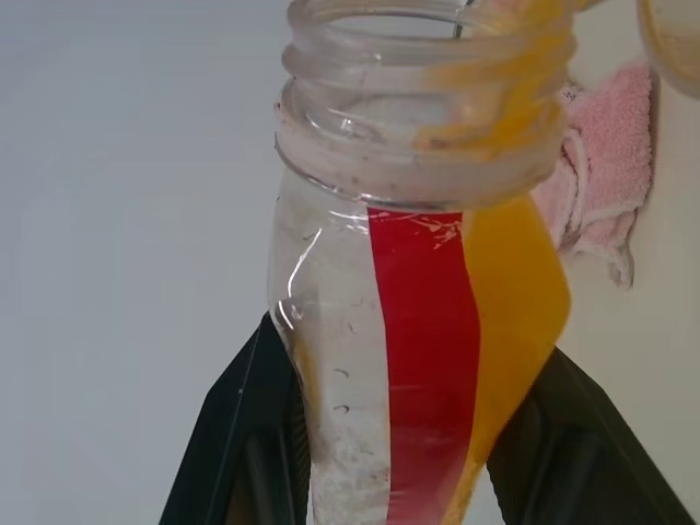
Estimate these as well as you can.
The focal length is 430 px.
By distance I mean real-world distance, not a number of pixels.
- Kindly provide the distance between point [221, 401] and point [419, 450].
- around 31 mm
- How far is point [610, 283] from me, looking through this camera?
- around 338 mm
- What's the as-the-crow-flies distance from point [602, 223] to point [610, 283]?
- around 55 mm
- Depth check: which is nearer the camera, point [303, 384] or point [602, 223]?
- point [303, 384]
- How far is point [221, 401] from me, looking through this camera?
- around 66 mm
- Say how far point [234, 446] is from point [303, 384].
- around 14 mm
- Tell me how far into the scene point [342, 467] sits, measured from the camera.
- around 77 mm
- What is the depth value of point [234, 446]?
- around 60 mm
